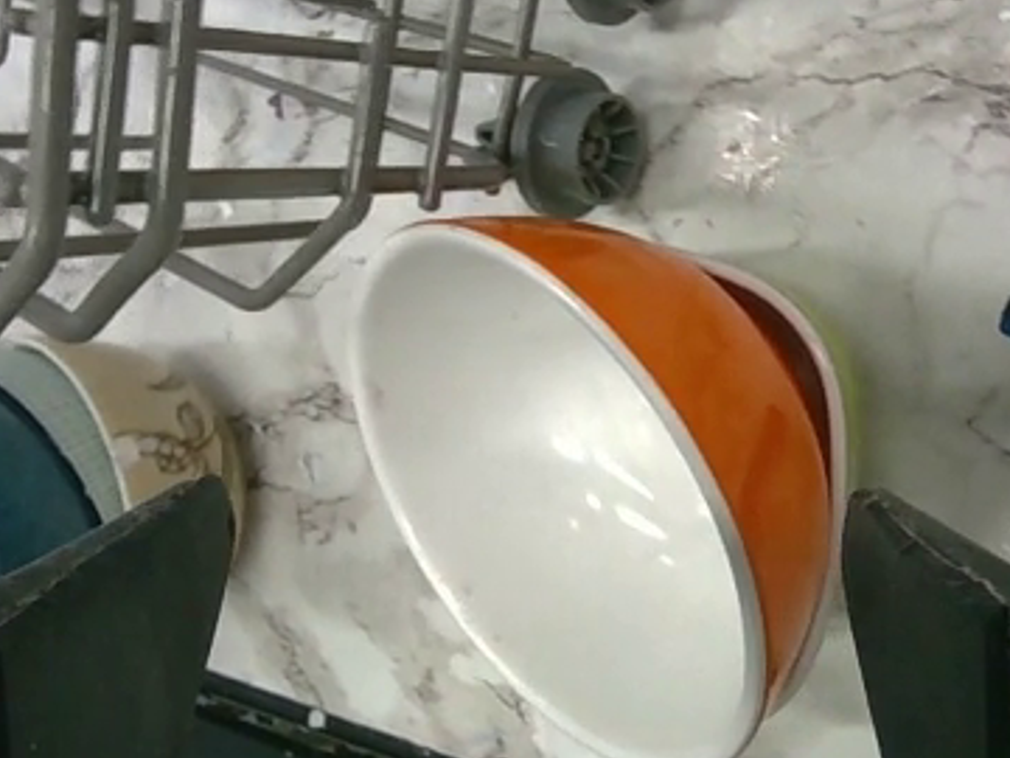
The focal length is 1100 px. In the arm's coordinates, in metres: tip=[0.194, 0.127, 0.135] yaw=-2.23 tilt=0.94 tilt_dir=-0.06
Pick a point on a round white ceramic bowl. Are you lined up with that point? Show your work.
Round white ceramic bowl: at (554, 492)
Spot straight below the gripper: (890, 395)
Error right in the picture ~ -0.068 m
Error up in the picture ~ -0.023 m
Picture right, in the arm's axes = (cos(yaw), sin(yaw)) = (cos(-2.23), sin(-2.23)) = (-0.612, -0.790)
Picture up, in the arm's axes = (-sin(yaw), cos(yaw)) = (0.790, -0.612)
Move = error right * picture right + error up * picture up = -0.068 * (-0.612, -0.790) + (-0.023) * (0.790, -0.612) = (0.023, 0.068) m
New position = tip + move = (0.194, 0.127) + (0.023, 0.068) = (0.217, 0.195) m
Distance to move = sqrt(0.023**2 + 0.068**2) = 0.072 m
Lined up (within 0.02 m)? 0.072 >= 0.02, so no
